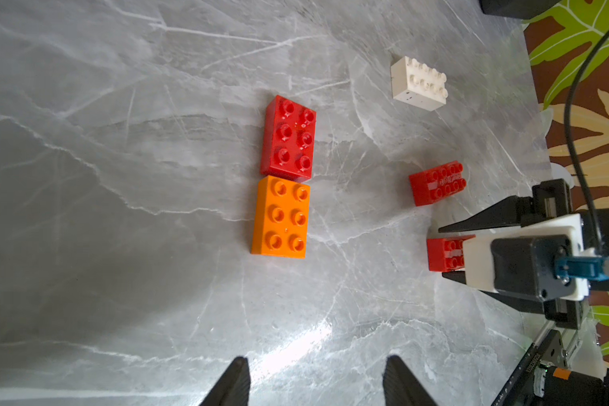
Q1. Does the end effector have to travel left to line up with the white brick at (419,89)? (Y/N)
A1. N.

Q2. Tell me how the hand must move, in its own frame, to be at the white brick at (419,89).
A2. Right 10.4 cm, up 7.9 cm, forward 23.3 cm.

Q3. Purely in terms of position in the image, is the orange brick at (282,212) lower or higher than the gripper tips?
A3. Higher.

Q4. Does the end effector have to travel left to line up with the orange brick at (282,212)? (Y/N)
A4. Y.

